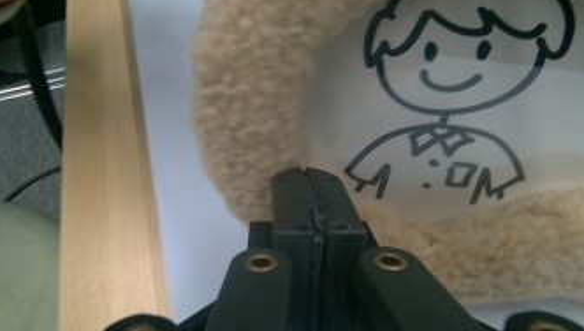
* **fleece position in the image:** (250, 97)
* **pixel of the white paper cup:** not in frame
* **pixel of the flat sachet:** not in frame
* **point (305, 250) depth (from camera):** 8.0 centimeters
* **estimated 3D distance, point (224, 219) to point (160, 95):** 7.3 centimeters
